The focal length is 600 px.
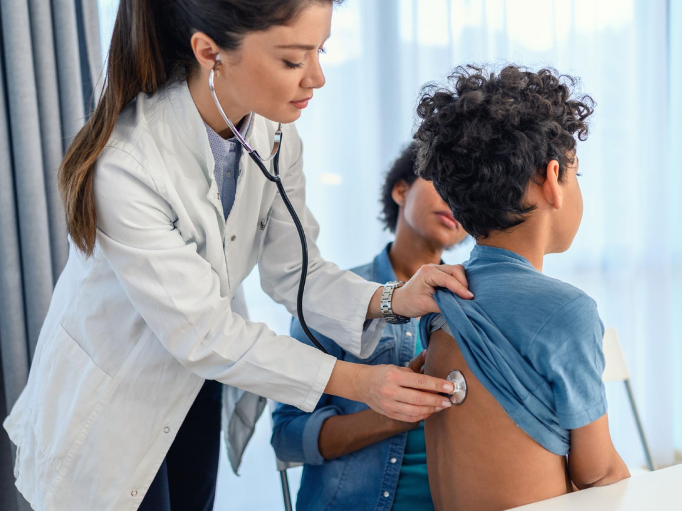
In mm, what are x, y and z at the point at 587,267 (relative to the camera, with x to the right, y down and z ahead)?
(1087, 51, 2625)

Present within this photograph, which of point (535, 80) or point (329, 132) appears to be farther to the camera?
point (329, 132)

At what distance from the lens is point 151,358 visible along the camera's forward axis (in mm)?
1047

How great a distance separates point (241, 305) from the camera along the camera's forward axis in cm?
143

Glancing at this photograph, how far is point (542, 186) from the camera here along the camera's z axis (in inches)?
38.3

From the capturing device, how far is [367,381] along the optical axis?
97 centimetres

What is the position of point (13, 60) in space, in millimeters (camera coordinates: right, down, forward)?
(-808, -482, 1485)

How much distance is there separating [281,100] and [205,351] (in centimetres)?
42

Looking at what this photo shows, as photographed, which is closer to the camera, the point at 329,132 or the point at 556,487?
the point at 556,487

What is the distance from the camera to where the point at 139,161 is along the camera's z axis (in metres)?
0.96

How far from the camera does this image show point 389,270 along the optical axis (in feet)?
5.11

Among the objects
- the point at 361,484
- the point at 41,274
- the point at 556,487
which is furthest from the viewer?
the point at 41,274

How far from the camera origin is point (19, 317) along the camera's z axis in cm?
153

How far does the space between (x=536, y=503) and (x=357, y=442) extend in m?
0.49

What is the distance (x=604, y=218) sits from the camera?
8.55ft

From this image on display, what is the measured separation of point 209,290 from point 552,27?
2089 mm

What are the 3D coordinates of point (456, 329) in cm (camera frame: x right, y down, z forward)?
(18, 12, 93)

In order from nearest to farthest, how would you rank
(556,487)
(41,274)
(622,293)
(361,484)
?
1. (556,487)
2. (361,484)
3. (41,274)
4. (622,293)

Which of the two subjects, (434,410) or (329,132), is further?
(329,132)

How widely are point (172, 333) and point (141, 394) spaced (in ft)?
0.54

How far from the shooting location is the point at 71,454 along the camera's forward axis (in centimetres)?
103

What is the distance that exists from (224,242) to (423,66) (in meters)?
1.50

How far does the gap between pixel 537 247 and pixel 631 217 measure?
1895mm
